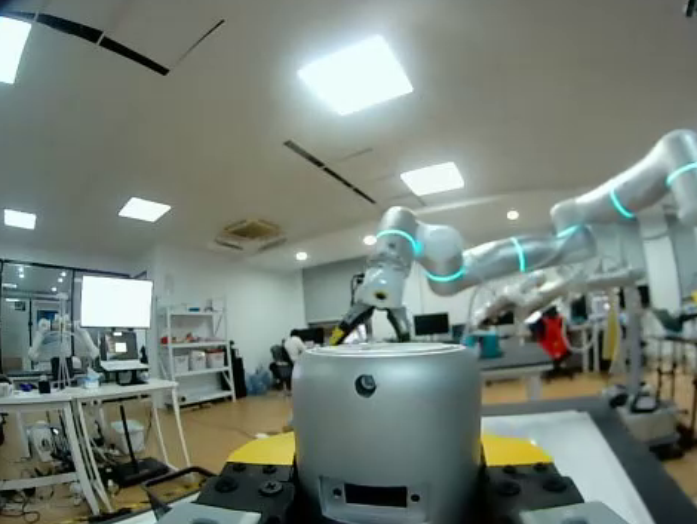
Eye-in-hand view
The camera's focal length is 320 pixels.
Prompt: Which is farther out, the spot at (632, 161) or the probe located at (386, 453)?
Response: The spot at (632, 161) is the farther one.

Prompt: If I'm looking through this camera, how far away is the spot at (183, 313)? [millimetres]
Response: 4288 mm from the camera.

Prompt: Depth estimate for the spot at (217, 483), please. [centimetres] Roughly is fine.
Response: Approximately 6 cm.

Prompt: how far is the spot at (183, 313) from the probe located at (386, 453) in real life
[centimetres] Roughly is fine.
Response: They're about 498 cm apart.

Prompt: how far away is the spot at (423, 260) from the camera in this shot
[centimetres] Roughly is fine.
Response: 73 cm, roughly.

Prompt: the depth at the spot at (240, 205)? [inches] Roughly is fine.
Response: Estimated at 147 in.

